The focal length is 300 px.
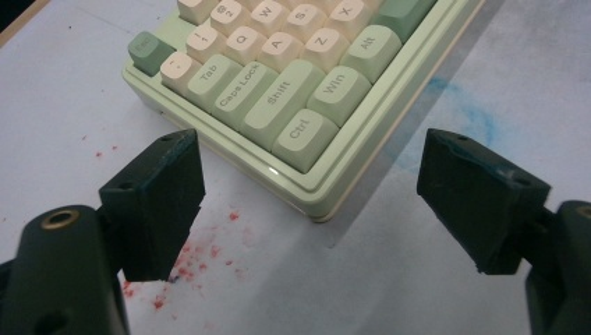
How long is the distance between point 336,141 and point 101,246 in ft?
0.270

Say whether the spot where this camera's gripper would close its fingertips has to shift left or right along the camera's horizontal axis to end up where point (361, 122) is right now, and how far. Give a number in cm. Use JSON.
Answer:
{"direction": "right", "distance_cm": 2.1}

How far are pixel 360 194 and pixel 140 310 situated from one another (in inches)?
4.37

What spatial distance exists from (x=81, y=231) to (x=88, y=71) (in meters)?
0.221

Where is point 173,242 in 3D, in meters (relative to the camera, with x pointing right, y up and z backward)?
(-0.034, -0.020, -0.083)

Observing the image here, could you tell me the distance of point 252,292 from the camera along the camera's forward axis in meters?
0.124

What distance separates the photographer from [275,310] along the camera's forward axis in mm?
118

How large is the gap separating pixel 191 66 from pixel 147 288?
0.347 feet

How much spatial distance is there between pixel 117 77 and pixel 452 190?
22.9 centimetres

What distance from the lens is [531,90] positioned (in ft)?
0.408

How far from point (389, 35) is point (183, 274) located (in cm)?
13.6

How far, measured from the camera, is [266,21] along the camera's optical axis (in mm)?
145

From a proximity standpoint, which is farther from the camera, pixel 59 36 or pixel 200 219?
pixel 59 36

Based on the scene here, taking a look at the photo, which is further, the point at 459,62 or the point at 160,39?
the point at 160,39

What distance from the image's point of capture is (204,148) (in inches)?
6.45

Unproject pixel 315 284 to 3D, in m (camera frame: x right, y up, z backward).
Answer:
(0.008, -0.045, -0.118)

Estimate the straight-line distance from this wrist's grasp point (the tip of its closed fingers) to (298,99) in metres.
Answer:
0.029

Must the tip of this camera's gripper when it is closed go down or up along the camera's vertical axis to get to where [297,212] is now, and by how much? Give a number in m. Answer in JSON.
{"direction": "down", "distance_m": 0.024}

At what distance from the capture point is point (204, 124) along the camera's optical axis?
5.44 inches

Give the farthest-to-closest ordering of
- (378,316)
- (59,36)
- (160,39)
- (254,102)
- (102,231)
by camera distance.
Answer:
(59,36) > (160,39) > (254,102) > (378,316) > (102,231)

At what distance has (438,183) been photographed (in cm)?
9.2

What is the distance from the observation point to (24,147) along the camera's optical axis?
0.215 metres

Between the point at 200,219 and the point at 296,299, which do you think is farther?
the point at 200,219

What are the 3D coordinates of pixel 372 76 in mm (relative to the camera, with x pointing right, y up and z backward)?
(31, 37, -123)

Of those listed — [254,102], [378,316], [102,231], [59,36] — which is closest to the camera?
[102,231]

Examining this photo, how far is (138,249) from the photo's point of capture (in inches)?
2.89

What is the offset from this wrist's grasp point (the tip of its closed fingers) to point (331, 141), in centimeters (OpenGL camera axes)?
(0.9, 0.6, -1.2)
